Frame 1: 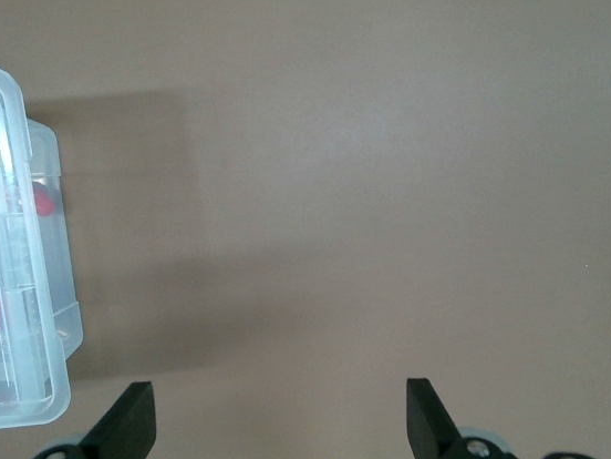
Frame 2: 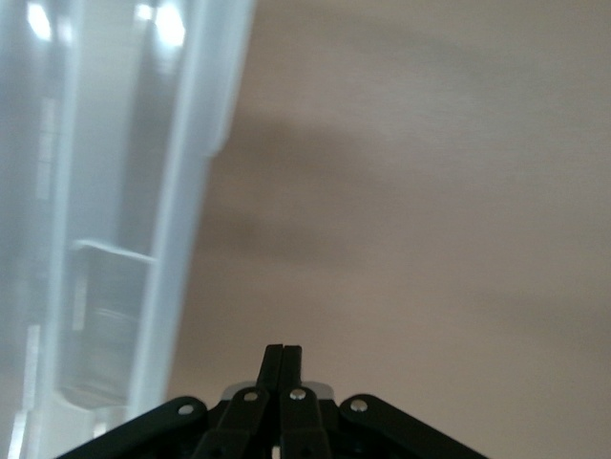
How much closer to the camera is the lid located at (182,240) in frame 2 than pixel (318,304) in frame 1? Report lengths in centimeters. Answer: 31.5cm
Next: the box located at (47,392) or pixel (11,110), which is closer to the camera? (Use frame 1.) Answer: pixel (11,110)
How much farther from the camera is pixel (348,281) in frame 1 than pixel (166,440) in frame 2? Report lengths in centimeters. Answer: 55.0cm
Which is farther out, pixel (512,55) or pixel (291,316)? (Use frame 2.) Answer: pixel (291,316)
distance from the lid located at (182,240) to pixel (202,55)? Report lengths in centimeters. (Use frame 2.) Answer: 15.8cm
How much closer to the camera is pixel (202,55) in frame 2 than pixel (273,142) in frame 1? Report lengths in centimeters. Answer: 33.5cm
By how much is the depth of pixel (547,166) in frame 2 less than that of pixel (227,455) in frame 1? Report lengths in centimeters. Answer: 38.8cm
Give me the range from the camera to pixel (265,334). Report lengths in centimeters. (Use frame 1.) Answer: 65.7cm
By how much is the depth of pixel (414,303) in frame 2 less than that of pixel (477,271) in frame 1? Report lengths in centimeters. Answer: 31.8cm
